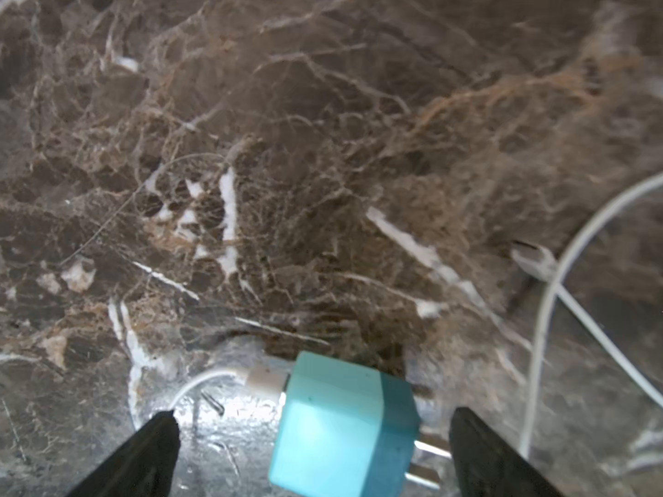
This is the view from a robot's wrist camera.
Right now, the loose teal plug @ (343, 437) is 1.4 cm from the gripper tips.
